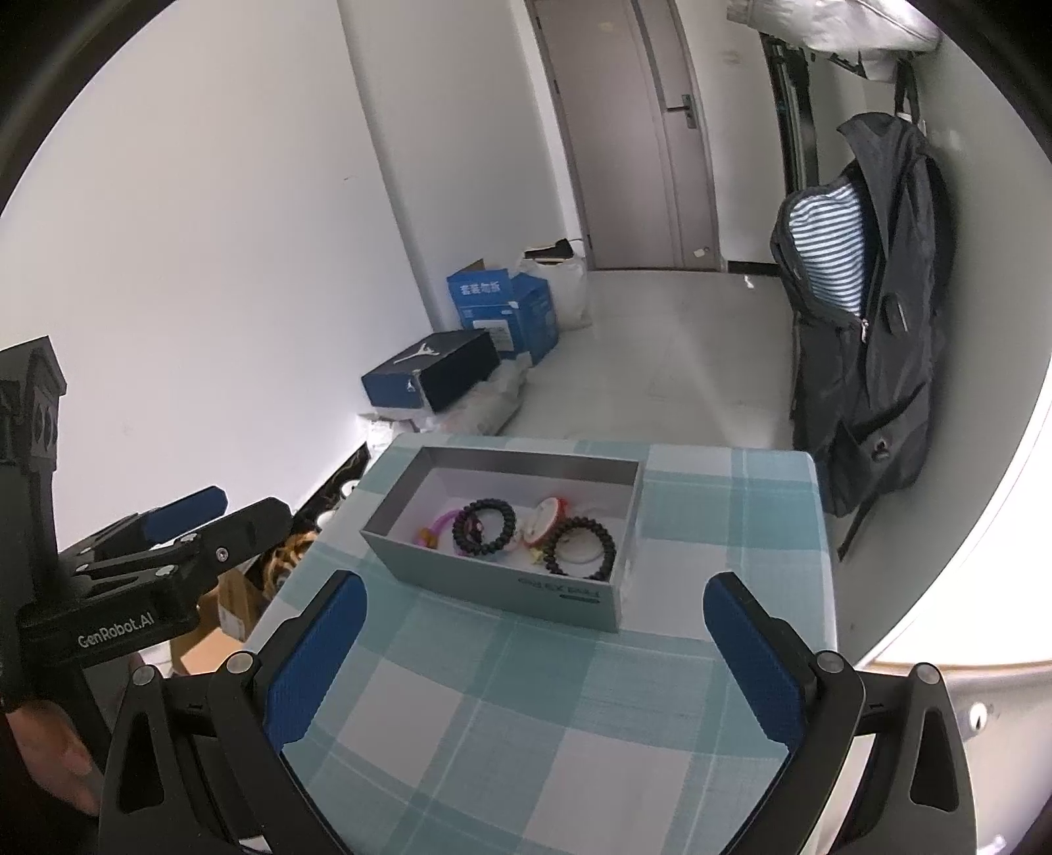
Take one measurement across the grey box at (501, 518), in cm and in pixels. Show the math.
True size: about 11.3 cm
Opposite edges: (485, 605), (514, 451)
Size in pixels = sqrt((514 - 485)^2 + (605 - 451)^2) = 157 px
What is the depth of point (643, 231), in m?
2.069
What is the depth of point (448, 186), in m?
1.284
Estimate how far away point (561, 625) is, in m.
0.248
